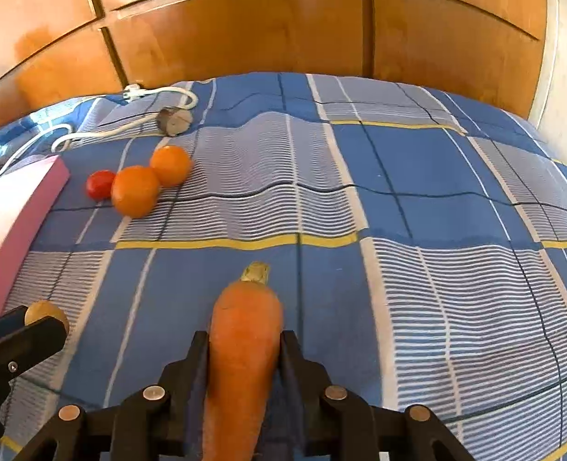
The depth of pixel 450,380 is 0.11 m.
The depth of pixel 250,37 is 0.35 m.
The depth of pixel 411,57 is 0.36 m.
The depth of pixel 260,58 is 0.37 m.
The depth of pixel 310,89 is 0.32 m.
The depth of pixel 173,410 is 0.06 m.
